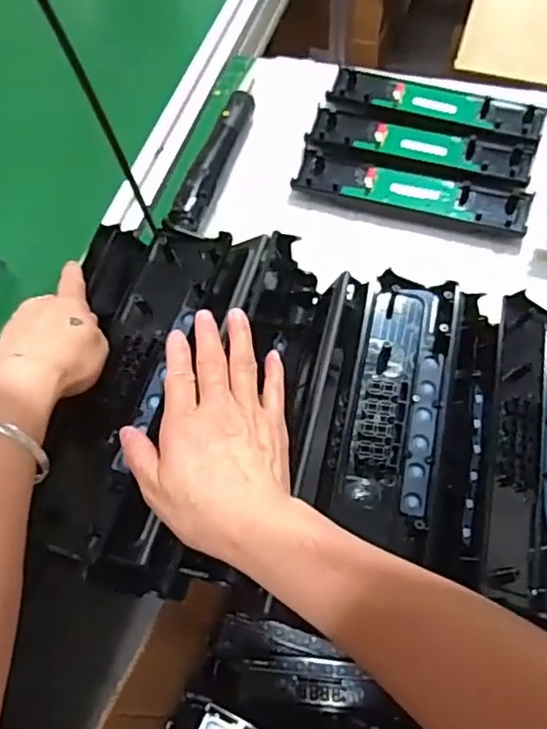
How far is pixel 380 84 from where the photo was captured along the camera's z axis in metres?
0.735

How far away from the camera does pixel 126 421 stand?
17.08 inches

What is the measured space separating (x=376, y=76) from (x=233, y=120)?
183mm

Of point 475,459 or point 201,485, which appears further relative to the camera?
point 475,459

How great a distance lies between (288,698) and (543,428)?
2.190 ft

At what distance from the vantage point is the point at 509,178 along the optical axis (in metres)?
0.656

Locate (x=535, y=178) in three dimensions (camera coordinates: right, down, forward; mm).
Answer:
(276, -195, 659)

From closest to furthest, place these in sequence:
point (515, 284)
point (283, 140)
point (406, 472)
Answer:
point (406, 472)
point (515, 284)
point (283, 140)

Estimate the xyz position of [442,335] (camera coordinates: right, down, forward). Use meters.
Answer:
(0.130, -0.022, 0.478)

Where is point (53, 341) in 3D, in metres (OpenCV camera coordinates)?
(-0.129, -0.013, 0.370)

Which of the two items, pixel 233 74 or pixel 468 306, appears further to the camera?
pixel 233 74

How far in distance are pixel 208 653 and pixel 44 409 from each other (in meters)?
0.791

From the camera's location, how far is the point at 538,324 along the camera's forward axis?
51.4 centimetres

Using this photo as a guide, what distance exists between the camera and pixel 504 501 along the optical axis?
0.445 metres

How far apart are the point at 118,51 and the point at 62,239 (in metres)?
0.511

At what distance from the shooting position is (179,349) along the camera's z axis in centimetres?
42.0

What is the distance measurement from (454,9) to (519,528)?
1931 millimetres

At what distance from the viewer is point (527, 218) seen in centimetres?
64.0

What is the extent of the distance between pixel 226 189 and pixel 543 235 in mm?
338

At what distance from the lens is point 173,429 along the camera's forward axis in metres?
0.370

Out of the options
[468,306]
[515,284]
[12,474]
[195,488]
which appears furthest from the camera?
[515,284]

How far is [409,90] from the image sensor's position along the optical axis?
735 millimetres

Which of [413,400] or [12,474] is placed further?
[413,400]
